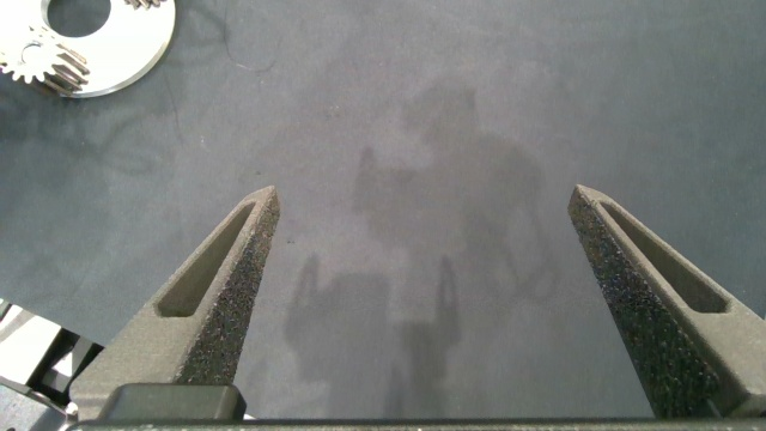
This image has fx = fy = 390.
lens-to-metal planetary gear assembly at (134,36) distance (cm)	29.7
